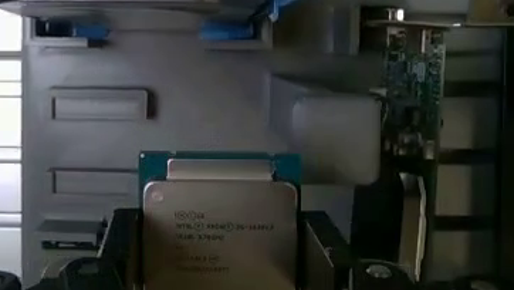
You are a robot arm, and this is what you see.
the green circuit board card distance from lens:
10.1 inches.
